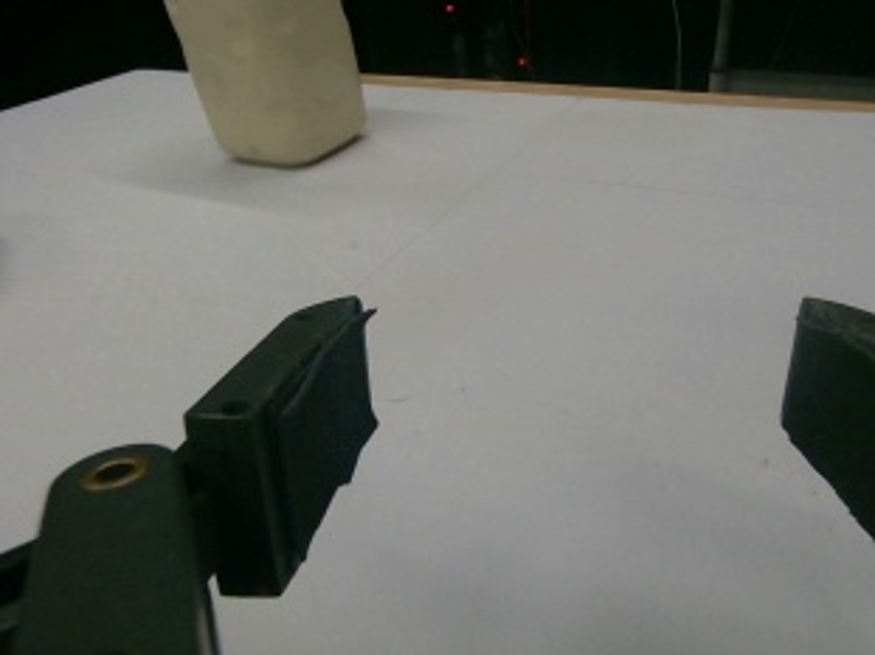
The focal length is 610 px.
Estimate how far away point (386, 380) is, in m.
0.213
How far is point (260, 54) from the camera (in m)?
0.339
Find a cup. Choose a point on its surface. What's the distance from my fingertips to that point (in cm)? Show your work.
Where the fingertips would meet: pixel (576, 355), depth ≈ 11.2 cm
Cup: pixel (271, 68), depth ≈ 34.4 cm
Ahead = object depth - fingertip depth = 34.4 - 11.2 = 23.2 cm
Right of the fingertips ≈ -15.4 cm
Down from the fingertips ≈ -14.9 cm
Straight-line distance = √(ahead² + right² + down²) = √(23.2² + (-15.4)² + (-14.9)²) = 31.6 cm
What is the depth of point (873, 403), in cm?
7.8
